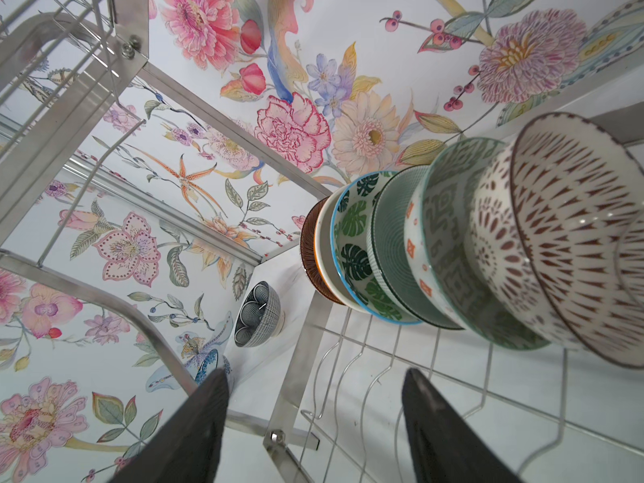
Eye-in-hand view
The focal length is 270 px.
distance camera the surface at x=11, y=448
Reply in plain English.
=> The estimated depth of the surface at x=11, y=448 from the camera is 48.2 cm.
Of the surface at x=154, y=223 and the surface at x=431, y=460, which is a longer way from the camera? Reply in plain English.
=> Of the surface at x=154, y=223 and the surface at x=431, y=460, the one with the larger depth is the surface at x=154, y=223.
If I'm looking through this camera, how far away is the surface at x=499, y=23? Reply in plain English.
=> The distance between the lens and the surface at x=499, y=23 is 26.8 cm.
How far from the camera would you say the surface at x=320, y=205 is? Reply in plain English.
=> From the lens, the surface at x=320, y=205 is about 28.1 cm away.
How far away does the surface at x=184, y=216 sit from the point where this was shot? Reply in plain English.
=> Measured from the camera, the surface at x=184, y=216 is 73.1 cm away.
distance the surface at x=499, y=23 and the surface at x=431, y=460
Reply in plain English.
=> The distance separating the surface at x=499, y=23 and the surface at x=431, y=460 is roughly 35.4 cm.
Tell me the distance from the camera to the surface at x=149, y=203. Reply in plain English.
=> Seen from the camera, the surface at x=149, y=203 lies at a depth of 68.8 cm.
